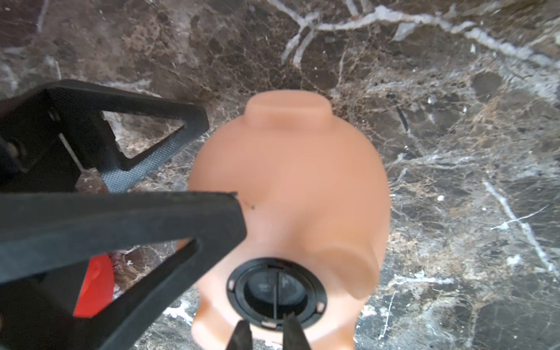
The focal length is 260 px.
**Question:** From pixel [390, 126], how far is pixel [244, 84]? Answer in inches.
**Answer:** About 4.1 inches.

**Question:** From pixel [172, 336], how far is pixel [290, 112]? Answer in inches.
**Answer:** About 9.9 inches.

**Question:** From pixel [146, 204], how far is pixel [428, 226]? Answer in inches.
**Answer:** About 7.5 inches.

**Question:** Which is nearer to us in this shot, pixel [172, 336] or pixel [146, 204]?
**Answer:** Pixel [146, 204].

**Question:** camera to pixel [290, 112] distance pls
Answer in inches.
**Answer:** About 4.1 inches.

**Question:** How far does pixel [390, 126] lie from the point of view of this shot? Answer in inches.
**Answer:** About 7.0 inches.

